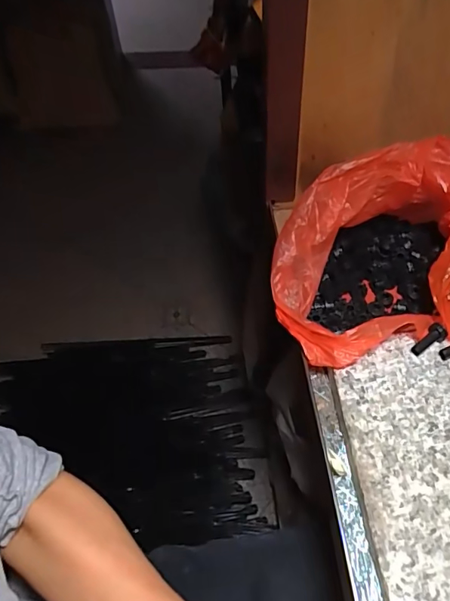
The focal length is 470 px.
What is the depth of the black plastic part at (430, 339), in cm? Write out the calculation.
Edge pixels: (411, 352), (444, 327)
Real size ≈ 4.0 cm
Size in the image = √((444 − 411)² + (352 − 327)²) = 41 px
Depth = focal length × real size / size in the image = 470 × 4.0 / 41 = 45.9 cm
